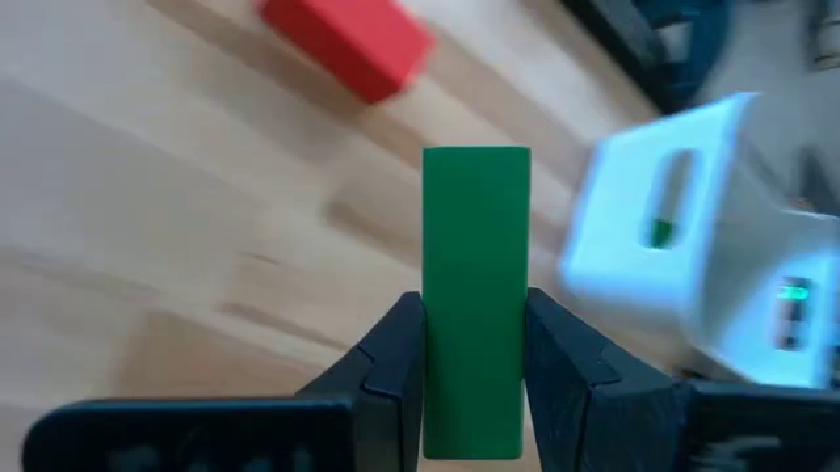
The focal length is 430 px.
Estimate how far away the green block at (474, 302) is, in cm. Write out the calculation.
Actual size: about 2.2 cm
Endpoints: (424, 302), (524, 302)
Size in pixels = 524 - 424 = 100 px
Depth = focal length * actual size / size in pixels = 430 * 2.2 / 100 = 9.5 cm
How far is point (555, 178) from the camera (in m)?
0.264
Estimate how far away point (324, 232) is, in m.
0.184
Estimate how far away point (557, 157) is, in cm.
26.5
